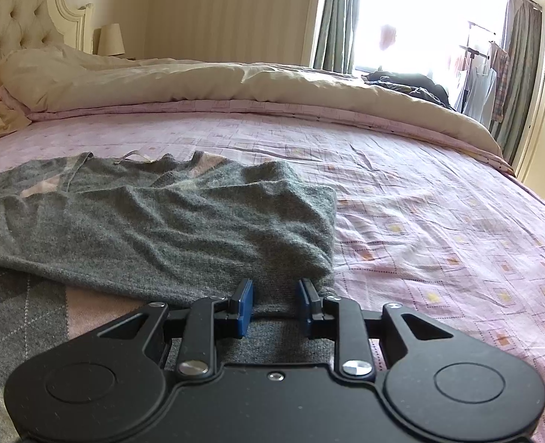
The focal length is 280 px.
Taking depth into account, point (513, 219) and point (244, 55) are 198.8 centimetres apart.
The straight-line distance between point (226, 9) and point (501, 200) is 211.3 centimetres.
The camera sees point (226, 9) at a depth of 159.3 centimetres.
The distance from the camera to point (501, 200) is 33.5 centimetres.
